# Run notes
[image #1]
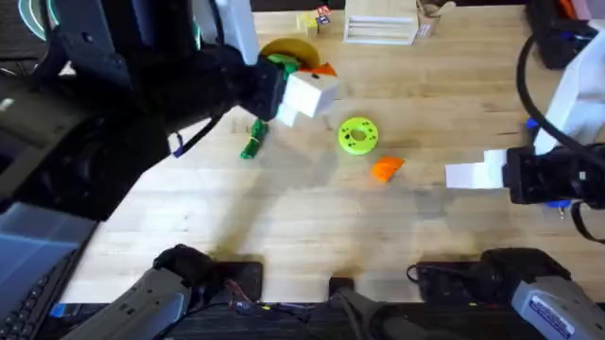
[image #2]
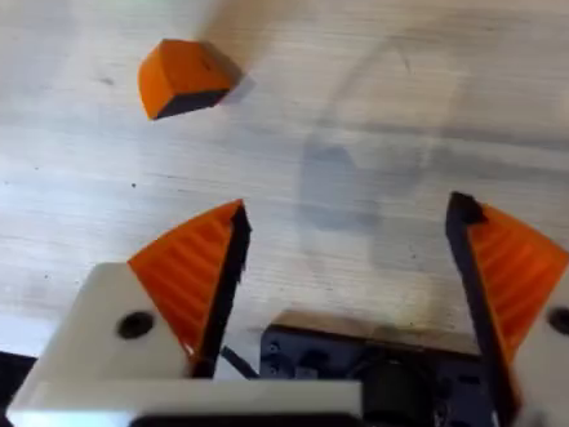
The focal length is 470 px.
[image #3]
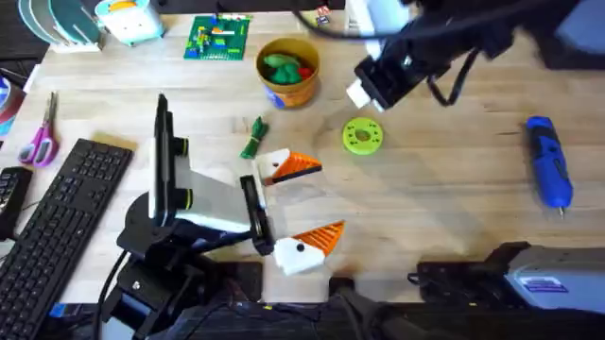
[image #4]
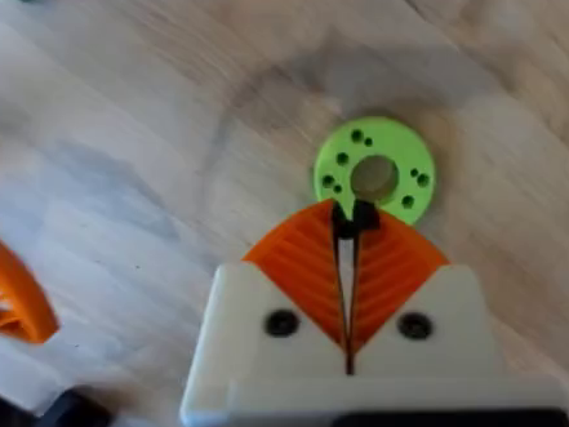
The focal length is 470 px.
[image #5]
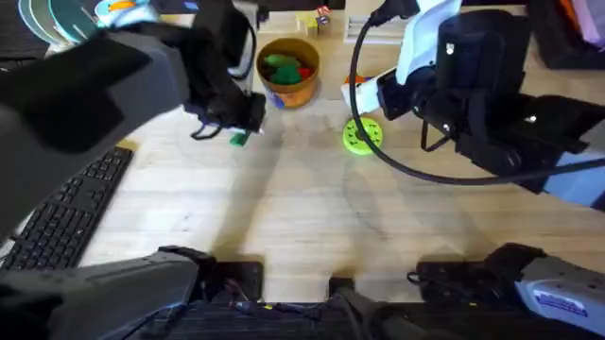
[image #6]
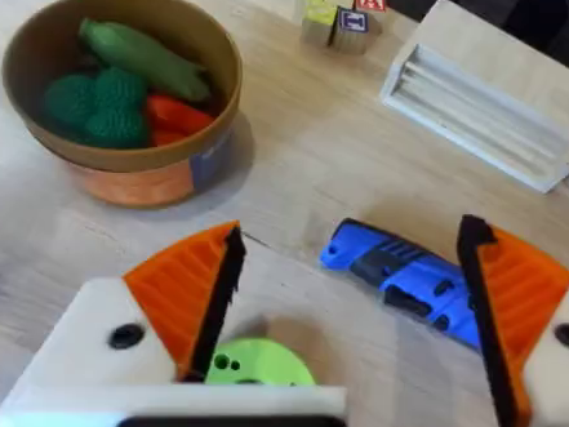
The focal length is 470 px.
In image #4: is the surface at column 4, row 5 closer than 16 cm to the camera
nope
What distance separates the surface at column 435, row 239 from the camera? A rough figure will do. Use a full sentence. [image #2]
The distance from the camera to the surface at column 435, row 239 comes out to 32 cm.
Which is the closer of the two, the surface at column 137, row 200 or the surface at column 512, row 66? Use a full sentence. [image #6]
Of the surface at column 512, row 66 and the surface at column 137, row 200, the one nearer the lens is the surface at column 137, row 200.
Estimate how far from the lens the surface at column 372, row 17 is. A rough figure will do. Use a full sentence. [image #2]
The surface at column 372, row 17 appears at a camera distance of 30 cm.
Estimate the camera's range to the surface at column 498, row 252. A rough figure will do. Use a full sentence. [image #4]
From where the picture was taken, the surface at column 498, row 252 is about 37 cm away.
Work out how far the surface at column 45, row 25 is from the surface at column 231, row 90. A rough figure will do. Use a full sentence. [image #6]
The vector from the surface at column 45, row 25 to the surface at column 231, row 90 has a length of 12 cm.
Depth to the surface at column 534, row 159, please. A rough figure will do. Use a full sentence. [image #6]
The photo places the surface at column 534, row 159 at a depth of 42 cm.
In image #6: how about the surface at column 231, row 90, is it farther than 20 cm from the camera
yep
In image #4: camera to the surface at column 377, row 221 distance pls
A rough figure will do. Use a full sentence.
The surface at column 377, row 221 has a depth from the camera of 18 cm.
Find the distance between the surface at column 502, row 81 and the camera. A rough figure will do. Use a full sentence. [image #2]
In camera coordinates, the surface at column 502, row 81 has a depth of 29 cm.
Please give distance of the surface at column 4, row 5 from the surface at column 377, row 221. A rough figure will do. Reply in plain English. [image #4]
Straight-line distance, the surface at column 4, row 5 to the surface at column 377, row 221: 31 cm.
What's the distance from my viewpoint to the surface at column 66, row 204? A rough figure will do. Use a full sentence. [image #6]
The range from the camera to the surface at column 66, row 204 is 37 cm.
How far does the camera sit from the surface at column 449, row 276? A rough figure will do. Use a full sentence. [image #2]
The photo places the surface at column 449, row 276 at a depth of 33 cm.
